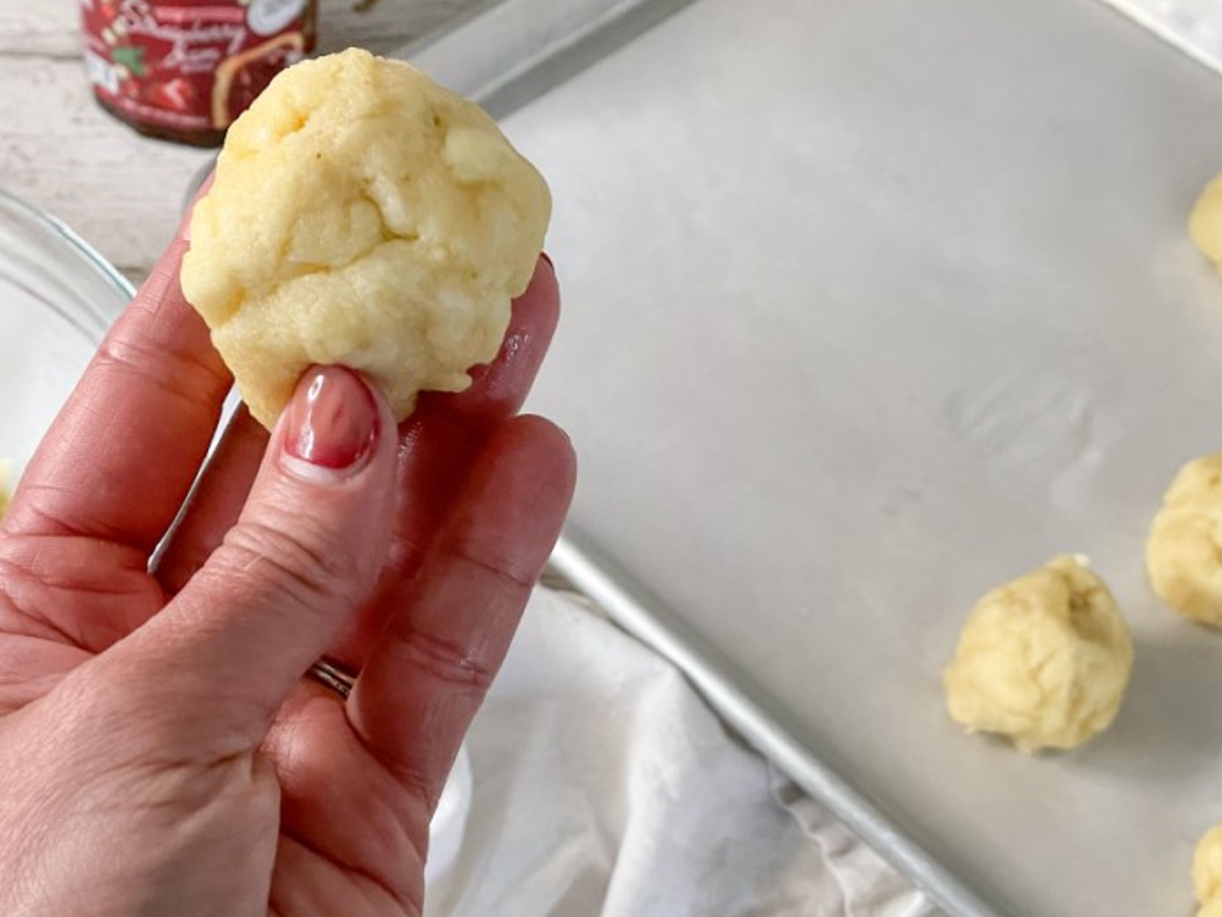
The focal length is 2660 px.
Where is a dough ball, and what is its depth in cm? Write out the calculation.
Pixel: (360, 234)
Edge pixels: (213, 330), (504, 141)
Span in pixels = √((504 - 213)² + (330 - 141)²) = 347 px
True span ≈ 4.3 cm
Depth = focal length · true span / span in pixels = 2660 · 4.3 / 347 = 33.0 cm
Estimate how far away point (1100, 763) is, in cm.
42.3
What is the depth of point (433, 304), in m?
0.329
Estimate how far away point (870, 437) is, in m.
0.465
